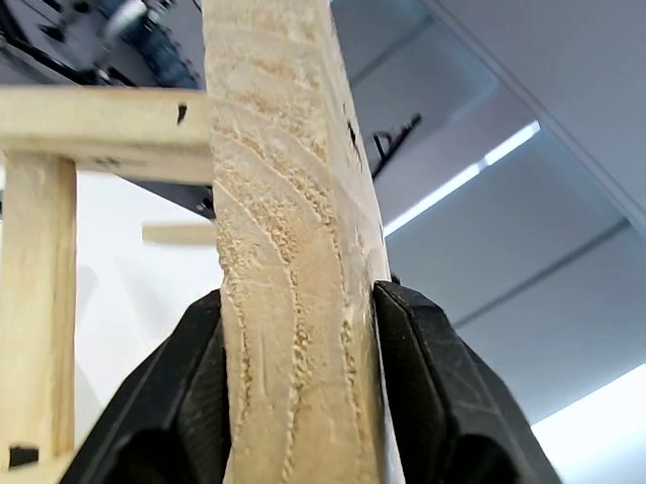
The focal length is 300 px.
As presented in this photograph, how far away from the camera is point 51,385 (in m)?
0.101

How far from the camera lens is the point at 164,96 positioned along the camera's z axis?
0.099 m

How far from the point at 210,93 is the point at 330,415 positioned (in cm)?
7.7

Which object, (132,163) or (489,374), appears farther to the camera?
(132,163)

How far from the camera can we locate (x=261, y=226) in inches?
2.60

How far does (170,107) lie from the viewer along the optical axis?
0.098 m

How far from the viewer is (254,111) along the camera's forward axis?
0.234 ft

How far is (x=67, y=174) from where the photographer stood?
11.4cm

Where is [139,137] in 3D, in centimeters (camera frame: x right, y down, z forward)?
(-5.8, -4.0, 9.8)

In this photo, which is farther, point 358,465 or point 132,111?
point 132,111

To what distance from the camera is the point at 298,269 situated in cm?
6.3

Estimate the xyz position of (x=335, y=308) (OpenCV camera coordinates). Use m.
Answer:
(0.003, 0.009, 0.061)

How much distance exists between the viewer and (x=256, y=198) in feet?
0.221

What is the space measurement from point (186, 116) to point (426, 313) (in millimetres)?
92

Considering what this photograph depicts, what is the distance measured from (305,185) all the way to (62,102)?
0.098m

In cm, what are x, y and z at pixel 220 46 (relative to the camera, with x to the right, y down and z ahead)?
(-2.5, -5.3, 7.5)

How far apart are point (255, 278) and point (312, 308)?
0.044 feet

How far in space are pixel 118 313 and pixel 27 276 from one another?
23.8 centimetres

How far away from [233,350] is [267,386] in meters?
0.010

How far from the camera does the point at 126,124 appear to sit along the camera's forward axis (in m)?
0.099

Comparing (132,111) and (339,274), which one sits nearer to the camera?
(339,274)
